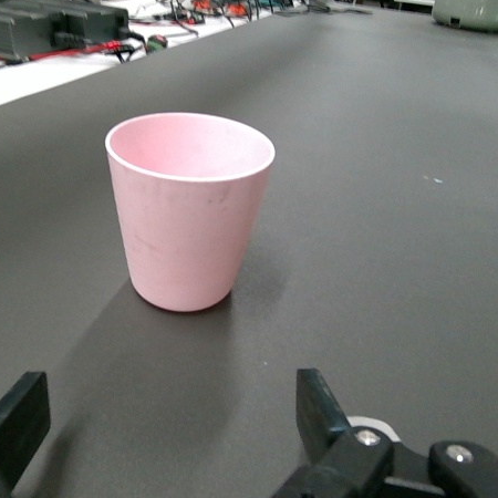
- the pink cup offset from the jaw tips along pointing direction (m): 0.02
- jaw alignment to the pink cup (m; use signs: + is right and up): [0.01, 0.06]
